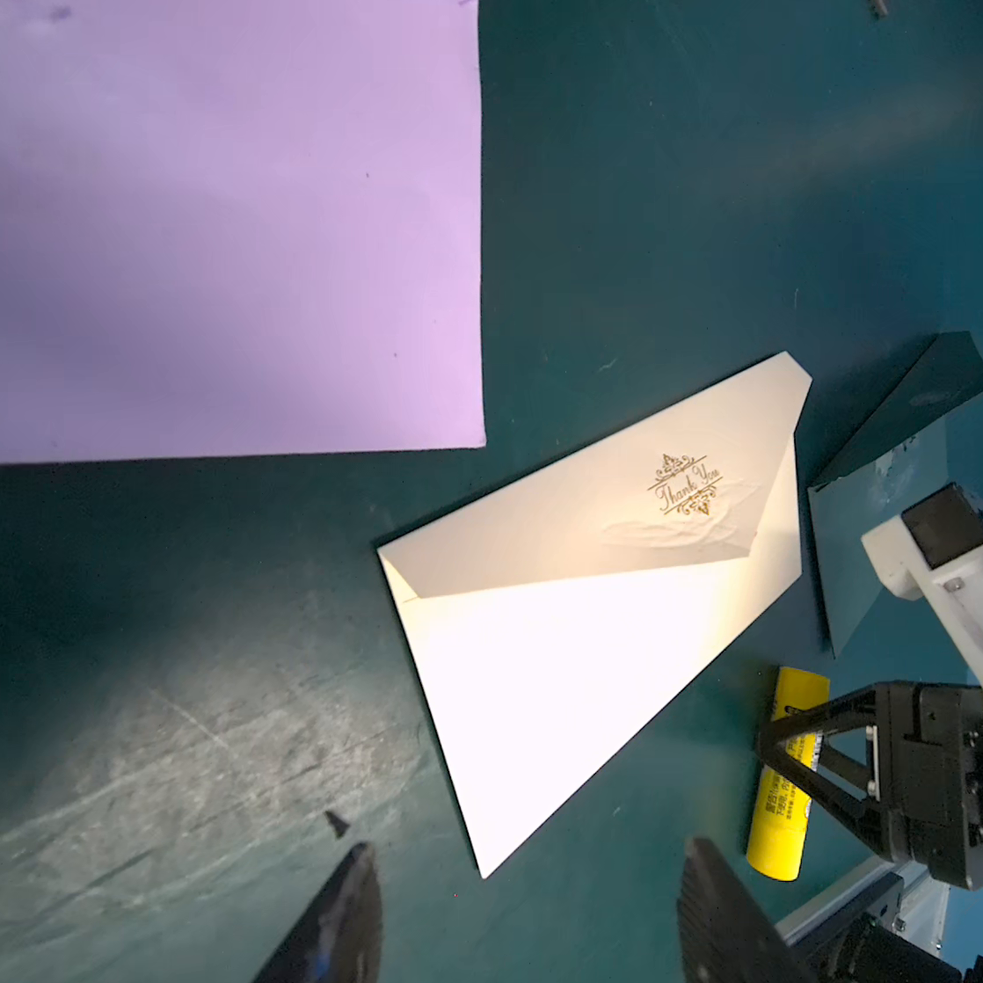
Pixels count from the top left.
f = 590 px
> If both were the same real size, which would look smaller in the photo: the purple envelope at (88, 185) or the yellow glue stick at (803, 691)?
The yellow glue stick.
> Going to the yellow glue stick at (803, 691) and then back again, does the gripper move leftward first, in the camera's view?
No.
> A person faces the camera. To push the yellow glue stick at (803, 691) toward the purple envelope at (88, 185), which way should they slide it, their left or right?
Right.
> Suppose you stand behind the camera facing the same way. Which shoulder, right or left, is the purple envelope at (88, 185) farther from?
Right.
> After exchanging the positions of the yellow glue stick at (803, 691) and the purple envelope at (88, 185), would the camera see the purple envelope at (88, 185) as the nearer of the two?
No.
> Printing this photo line by line beginning at the top, would the purple envelope at (88, 185) start printing later than the yellow glue stick at (803, 691)?
No.
